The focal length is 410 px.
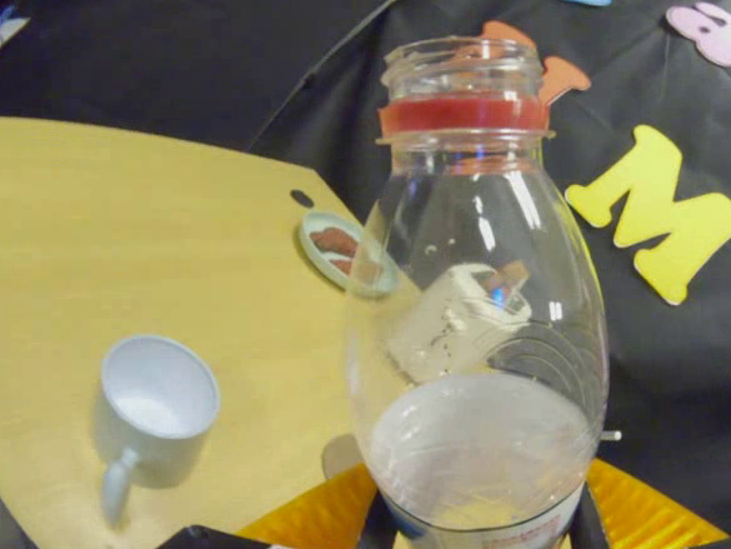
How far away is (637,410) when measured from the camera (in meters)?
0.662

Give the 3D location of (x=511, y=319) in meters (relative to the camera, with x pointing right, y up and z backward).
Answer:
(0.026, -0.009, -0.070)

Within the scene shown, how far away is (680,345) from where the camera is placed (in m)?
0.629

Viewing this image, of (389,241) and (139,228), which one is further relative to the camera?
(139,228)

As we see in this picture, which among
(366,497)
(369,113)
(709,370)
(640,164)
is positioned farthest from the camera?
(369,113)

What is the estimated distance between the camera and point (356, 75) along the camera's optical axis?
1053 millimetres

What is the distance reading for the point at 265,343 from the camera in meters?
0.463

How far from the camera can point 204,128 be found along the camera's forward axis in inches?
40.78

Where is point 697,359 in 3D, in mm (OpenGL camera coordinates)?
(653, -192, -606)

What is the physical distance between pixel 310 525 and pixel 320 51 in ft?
4.136

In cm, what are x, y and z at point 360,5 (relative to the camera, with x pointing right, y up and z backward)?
(-9.3, 89.8, -96.1)

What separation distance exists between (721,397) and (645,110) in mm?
767

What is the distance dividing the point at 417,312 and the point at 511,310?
17mm

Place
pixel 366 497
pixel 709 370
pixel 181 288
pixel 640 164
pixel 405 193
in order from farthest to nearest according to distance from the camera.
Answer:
pixel 640 164 > pixel 709 370 > pixel 181 288 > pixel 366 497 > pixel 405 193

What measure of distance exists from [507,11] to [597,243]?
0.809 m

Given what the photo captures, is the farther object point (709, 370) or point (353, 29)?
point (353, 29)

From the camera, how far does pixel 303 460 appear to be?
346 millimetres

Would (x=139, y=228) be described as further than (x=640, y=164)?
No

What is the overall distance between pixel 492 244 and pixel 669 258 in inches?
32.82

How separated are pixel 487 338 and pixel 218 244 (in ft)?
1.843

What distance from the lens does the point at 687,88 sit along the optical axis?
657mm

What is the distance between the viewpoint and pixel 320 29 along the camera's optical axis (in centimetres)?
97.2

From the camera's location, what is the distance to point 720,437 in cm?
55.6
